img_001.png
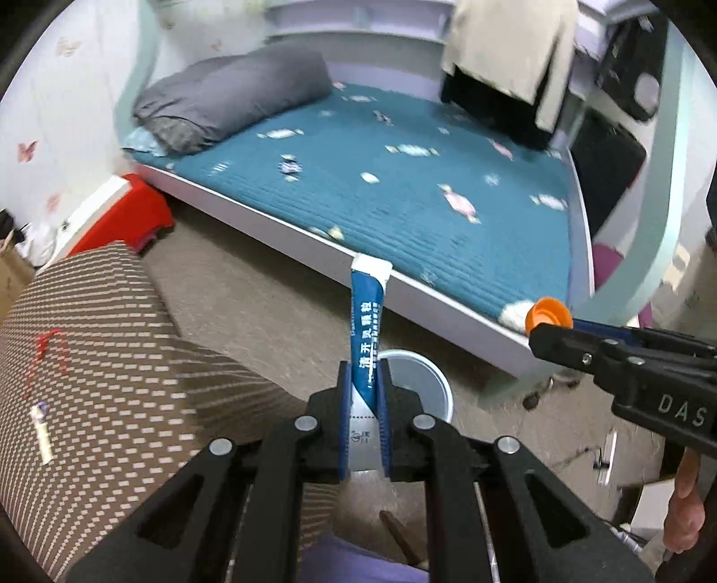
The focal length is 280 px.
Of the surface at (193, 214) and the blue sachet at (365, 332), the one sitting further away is the surface at (193, 214).
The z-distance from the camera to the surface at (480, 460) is 6.5 cm.
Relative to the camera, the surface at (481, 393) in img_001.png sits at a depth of 83.0 cm.
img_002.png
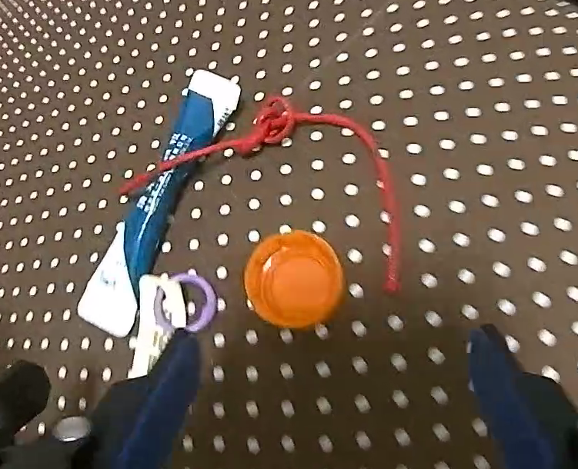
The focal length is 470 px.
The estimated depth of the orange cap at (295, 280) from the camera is 14.8 cm.
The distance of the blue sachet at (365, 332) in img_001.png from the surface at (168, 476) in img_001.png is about 14.8 cm.
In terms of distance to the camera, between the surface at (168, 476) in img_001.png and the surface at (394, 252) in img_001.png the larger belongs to the surface at (394, 252) in img_001.png.
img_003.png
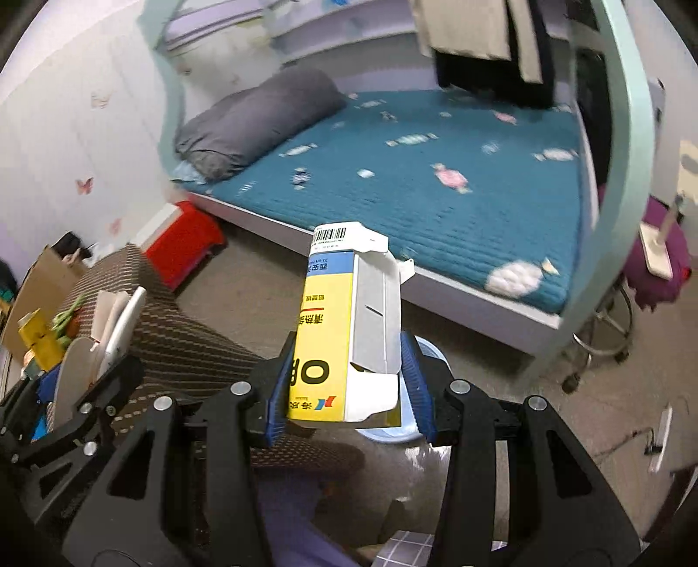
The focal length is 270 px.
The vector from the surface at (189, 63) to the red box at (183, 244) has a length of 119.3 cm.
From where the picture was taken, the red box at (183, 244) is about 127.5 cm away.
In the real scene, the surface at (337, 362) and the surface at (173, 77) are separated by 190.2 cm, point to point.
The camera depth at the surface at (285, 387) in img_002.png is 14.6 cm.
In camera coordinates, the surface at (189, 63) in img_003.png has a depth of 109.4 cm.
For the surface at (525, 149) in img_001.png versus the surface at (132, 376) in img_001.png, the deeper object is the surface at (525, 149) in img_001.png.
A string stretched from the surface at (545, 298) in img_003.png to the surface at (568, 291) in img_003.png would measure 4.8 cm.
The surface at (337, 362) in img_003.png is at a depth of 8.8 cm.
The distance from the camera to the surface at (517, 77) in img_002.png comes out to 15.9 cm.
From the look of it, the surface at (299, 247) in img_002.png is 15.0 cm from the camera.
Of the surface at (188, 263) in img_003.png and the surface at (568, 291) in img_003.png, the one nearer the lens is the surface at (568, 291) in img_003.png.
